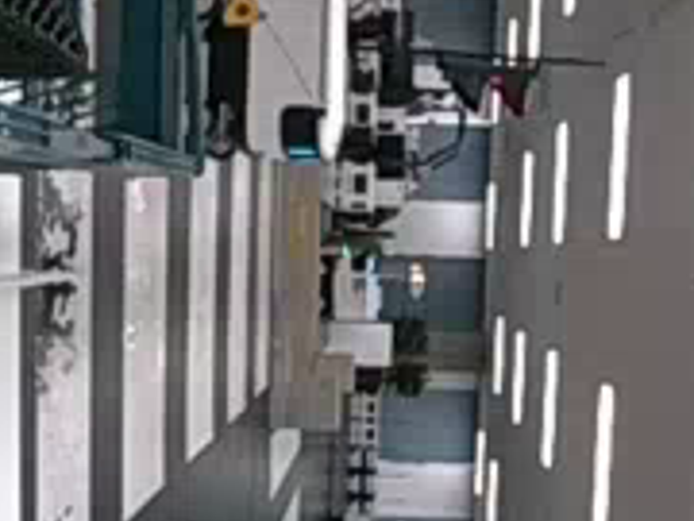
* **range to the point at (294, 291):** 724 cm
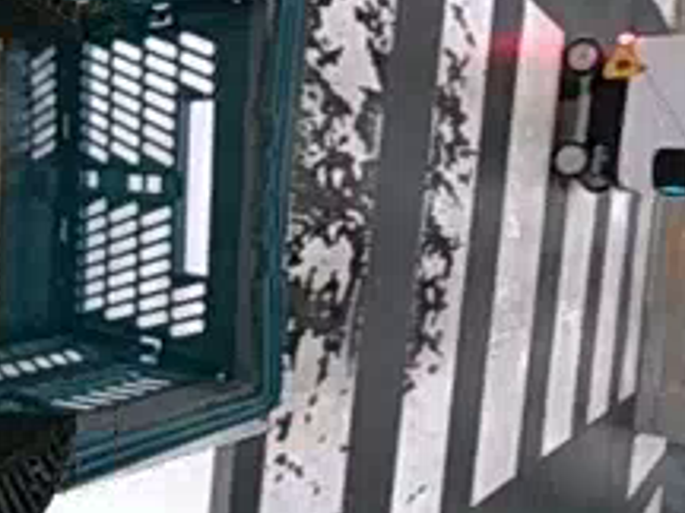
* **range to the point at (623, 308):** 508 cm
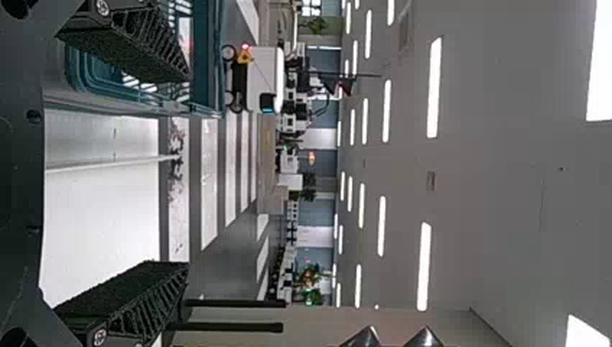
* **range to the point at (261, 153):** 685 cm
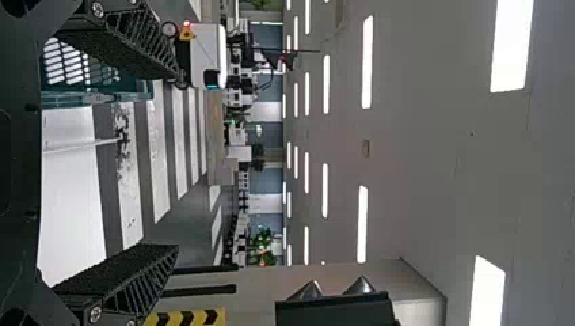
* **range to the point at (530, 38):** 171 cm
